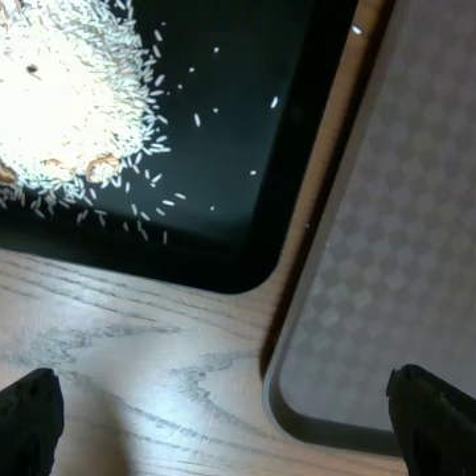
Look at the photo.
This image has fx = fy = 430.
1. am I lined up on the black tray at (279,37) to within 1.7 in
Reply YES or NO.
NO.
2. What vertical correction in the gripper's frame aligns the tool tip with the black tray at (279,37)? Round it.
Move 7 cm up.
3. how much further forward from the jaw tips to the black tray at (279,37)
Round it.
The black tray at (279,37) is 19 cm ahead.
